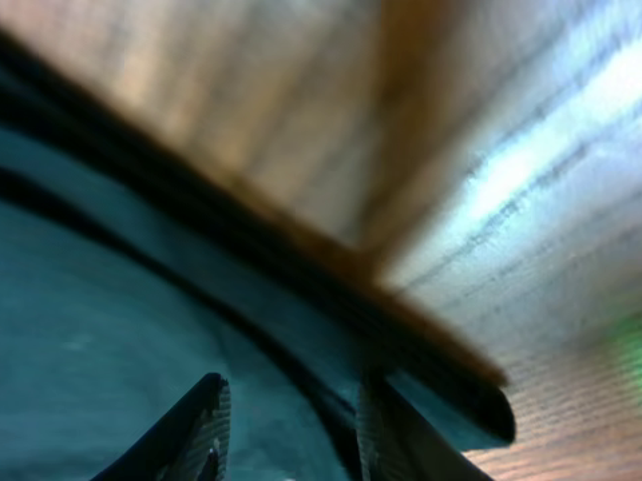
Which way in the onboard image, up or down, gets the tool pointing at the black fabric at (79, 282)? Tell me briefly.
Shift up, then it points at the black fabric at (79, 282).
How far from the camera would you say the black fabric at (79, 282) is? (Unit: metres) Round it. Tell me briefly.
About 0.10 m.
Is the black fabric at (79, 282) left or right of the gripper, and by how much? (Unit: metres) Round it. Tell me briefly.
Around 0.05 m to the left.
